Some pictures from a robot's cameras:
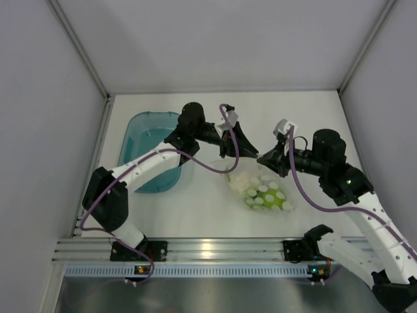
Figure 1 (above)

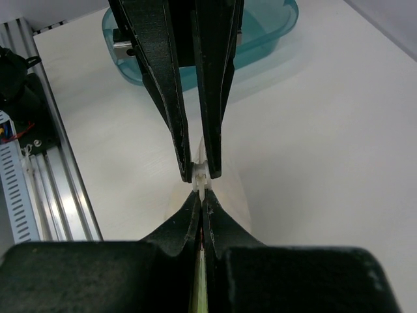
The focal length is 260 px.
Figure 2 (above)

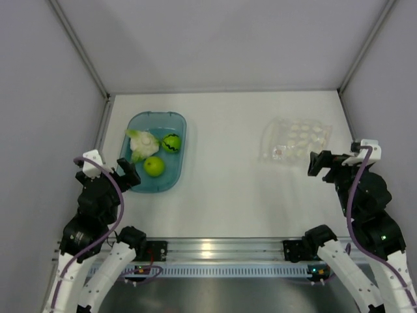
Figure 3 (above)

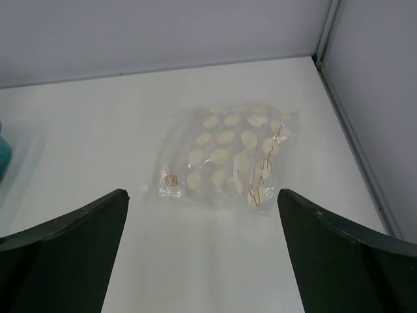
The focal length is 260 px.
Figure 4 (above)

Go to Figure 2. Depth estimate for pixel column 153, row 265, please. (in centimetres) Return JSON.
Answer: {"value_cm": 3.2}
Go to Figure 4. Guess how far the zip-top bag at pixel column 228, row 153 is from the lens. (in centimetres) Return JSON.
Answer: {"value_cm": 53.5}
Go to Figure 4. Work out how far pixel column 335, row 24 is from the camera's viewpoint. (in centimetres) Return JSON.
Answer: {"value_cm": 60.6}
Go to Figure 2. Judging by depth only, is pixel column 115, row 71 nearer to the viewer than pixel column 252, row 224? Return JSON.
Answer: {"value": false}
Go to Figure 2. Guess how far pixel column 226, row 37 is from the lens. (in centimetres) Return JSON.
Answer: {"value_cm": 10.9}
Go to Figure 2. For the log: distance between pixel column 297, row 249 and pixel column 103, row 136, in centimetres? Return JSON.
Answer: {"value_cm": 50.8}
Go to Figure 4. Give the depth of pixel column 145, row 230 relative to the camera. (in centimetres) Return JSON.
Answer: {"value_cm": 46.1}
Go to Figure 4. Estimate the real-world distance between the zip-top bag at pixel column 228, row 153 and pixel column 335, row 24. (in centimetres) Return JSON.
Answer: {"value_cm": 41.4}
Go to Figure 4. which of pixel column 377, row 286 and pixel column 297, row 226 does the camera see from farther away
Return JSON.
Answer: {"value": "pixel column 297, row 226"}
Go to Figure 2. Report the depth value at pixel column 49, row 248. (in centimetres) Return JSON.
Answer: {"value_cm": 3.3}
